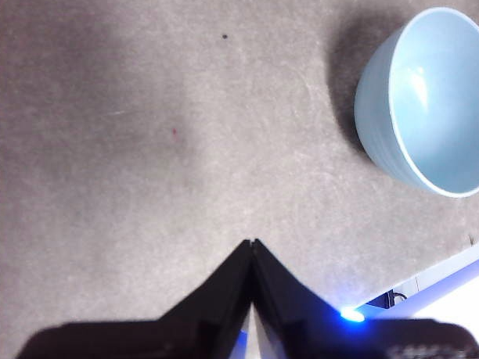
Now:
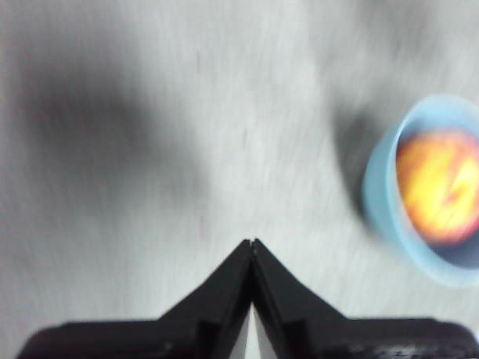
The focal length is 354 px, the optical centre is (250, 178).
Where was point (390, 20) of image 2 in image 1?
out of view
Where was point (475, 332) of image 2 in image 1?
[451, 254]
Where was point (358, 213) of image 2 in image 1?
[345, 133]
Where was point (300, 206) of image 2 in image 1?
[285, 124]
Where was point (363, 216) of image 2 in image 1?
[351, 136]
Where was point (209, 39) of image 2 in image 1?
out of view
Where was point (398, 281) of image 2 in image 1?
[381, 203]
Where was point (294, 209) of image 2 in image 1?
[278, 126]
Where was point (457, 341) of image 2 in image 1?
on the gripper
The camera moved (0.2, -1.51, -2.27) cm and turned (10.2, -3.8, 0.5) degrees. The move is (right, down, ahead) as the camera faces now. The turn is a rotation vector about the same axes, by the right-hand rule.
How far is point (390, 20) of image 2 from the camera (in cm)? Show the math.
Same point in image 1: out of view, so can't triangulate
Depth by eye ≈ 33.6 cm
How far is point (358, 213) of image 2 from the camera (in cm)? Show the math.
Same point in image 1: (345, 133)
Lens distortion: small
With the camera's turn undone = (345, 133) rotated by (-10.2, 3.8, -0.5) degrees = (370, 195)
Shift in y = 195 - 213 = -18 px
Pixels from centre = 195 - 178 = 17 px
Depth = (focal length * move down - pixels from centre * move ahead) / shift = (354 * (-1.51) - 17 * (-2.27)) / (-18) = (-534.54 - (-38.59)) / (-18) = -495.95 / (-18) = 27.6 cm
